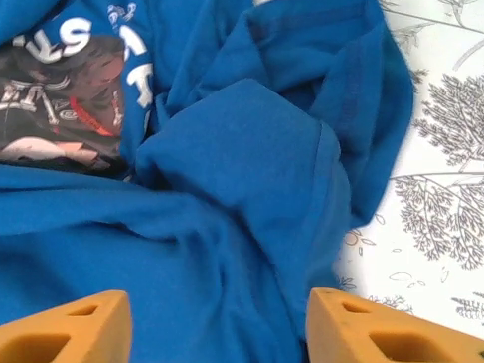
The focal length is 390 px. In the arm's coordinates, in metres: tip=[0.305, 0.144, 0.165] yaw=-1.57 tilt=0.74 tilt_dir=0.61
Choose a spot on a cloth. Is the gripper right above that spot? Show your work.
Cloth: pixel (226, 228)
Going straight down, the gripper lands at: (330, 258)
Offset right in the picture ≈ -0.053 m
Offset up in the picture ≈ 0.016 m
Picture right, in the arm's axes = (cos(yaw), sin(yaw)) = (cos(-1.57), sin(-1.57)) = (0.001, -1.000)
Picture up, in the arm's axes = (-sin(yaw), cos(yaw)) = (1.000, 0.001)
Move = offset right × picture right + offset up × picture up = -0.053 × (0.001, -1.000) + 0.016 × (1.000, 0.001) = (0.016, 0.053) m
Target = tip + move = (0.305, 0.144) + (0.016, 0.053) = (0.321, 0.197) m
Distance to move = √(0.016² + 0.053²) = 0.055 m
Lined up (within 0.02 m)? 0.055 ≥ 0.02, so no
